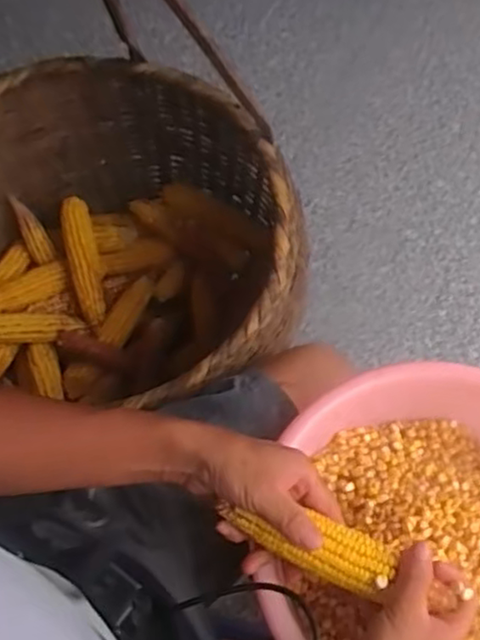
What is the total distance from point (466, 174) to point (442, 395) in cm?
73.7

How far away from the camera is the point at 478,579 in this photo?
22.36 inches

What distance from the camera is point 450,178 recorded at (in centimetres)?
124.7

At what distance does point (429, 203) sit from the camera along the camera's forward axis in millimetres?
1228

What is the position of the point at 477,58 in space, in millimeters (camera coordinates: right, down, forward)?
(486, -533, 1373)

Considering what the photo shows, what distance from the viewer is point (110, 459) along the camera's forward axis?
51.6 centimetres

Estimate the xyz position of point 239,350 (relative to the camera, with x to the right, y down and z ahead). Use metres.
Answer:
(0.000, 0.033, 0.731)

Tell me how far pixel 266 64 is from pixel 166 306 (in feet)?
2.203

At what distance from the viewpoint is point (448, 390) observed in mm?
630

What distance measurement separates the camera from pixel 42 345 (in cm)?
98.8

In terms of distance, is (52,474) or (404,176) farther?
(404,176)

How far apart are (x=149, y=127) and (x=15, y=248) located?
0.272 metres

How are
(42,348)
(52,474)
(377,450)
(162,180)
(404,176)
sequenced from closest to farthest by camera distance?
(52,474) < (377,450) < (42,348) < (162,180) < (404,176)

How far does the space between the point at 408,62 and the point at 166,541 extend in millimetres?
1119

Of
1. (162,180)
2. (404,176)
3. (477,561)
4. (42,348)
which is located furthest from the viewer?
(404,176)

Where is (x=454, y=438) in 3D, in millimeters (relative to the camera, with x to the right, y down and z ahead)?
(216, 120, 656)

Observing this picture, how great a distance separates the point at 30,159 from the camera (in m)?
1.045

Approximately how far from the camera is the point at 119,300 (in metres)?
1.035

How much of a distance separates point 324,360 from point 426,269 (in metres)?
0.558

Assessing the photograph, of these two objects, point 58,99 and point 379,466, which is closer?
point 379,466

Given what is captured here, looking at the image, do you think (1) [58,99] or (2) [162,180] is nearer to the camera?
(1) [58,99]

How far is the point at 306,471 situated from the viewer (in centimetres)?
52.9

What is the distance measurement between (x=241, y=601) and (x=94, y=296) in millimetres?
488
